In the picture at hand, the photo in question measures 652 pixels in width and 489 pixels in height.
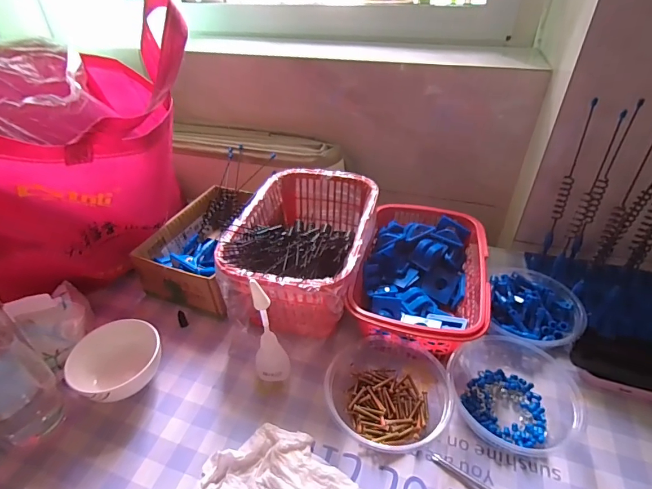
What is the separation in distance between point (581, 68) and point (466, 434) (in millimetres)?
402

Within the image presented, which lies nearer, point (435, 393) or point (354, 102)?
point (435, 393)

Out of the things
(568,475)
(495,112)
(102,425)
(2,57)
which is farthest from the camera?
(495,112)

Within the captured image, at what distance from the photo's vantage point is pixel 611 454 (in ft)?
1.16

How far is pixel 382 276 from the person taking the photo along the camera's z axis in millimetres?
495

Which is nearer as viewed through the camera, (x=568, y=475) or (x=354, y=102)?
(x=568, y=475)

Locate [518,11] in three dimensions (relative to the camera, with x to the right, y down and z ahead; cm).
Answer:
(29.4, -35.6, 60.1)

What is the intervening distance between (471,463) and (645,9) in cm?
46.4

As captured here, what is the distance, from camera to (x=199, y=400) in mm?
404

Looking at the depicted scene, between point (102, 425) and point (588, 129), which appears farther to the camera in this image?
point (588, 129)

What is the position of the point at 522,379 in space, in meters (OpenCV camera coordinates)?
(0.199, 0.138, 0.400)

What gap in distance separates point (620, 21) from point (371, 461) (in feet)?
1.62

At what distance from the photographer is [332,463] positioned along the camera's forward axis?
354mm

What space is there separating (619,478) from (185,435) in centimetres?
39.1

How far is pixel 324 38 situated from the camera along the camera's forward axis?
3.081ft

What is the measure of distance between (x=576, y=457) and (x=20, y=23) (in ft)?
3.27

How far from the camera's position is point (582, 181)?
0.47 metres

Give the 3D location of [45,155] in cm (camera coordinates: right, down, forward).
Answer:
(-23.6, -7.5, 32.3)

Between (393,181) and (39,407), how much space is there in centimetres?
60.3

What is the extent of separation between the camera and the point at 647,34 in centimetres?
39.6

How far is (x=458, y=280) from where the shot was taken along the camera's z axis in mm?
497

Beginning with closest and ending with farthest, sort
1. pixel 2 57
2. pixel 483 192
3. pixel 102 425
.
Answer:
pixel 102 425 → pixel 2 57 → pixel 483 192

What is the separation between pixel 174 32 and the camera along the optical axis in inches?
14.09
